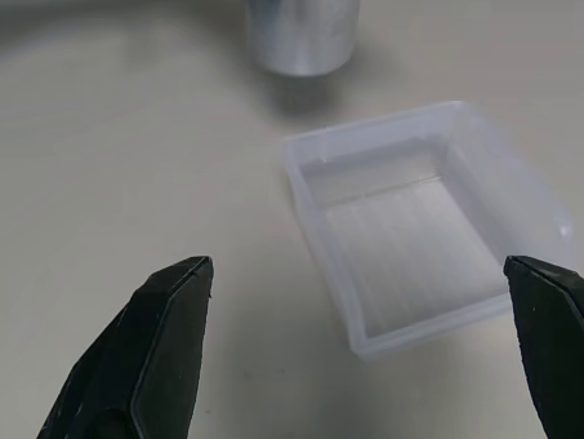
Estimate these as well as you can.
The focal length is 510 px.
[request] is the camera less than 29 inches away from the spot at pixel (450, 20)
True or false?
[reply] True
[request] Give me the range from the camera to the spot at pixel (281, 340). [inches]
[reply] I'd say 8.9 inches.
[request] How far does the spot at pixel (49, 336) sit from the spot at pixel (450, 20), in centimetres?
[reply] It comes to 37.7 centimetres.
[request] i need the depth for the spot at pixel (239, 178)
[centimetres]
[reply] Its depth is about 30.0 centimetres.
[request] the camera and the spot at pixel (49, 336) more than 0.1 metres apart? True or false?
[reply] True
